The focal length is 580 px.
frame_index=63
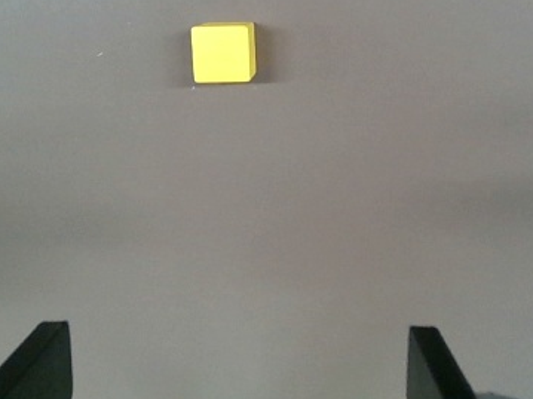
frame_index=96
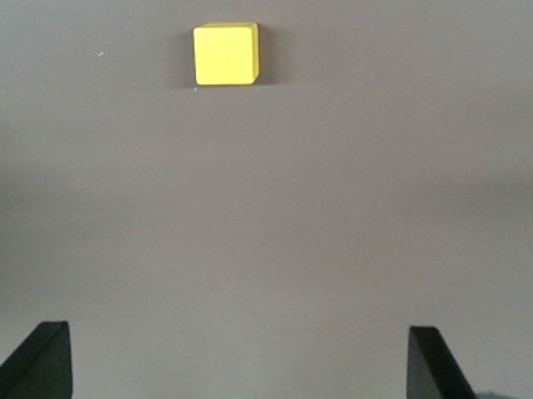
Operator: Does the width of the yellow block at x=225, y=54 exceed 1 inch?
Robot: yes
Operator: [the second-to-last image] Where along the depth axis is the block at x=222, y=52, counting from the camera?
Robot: 19.6 inches
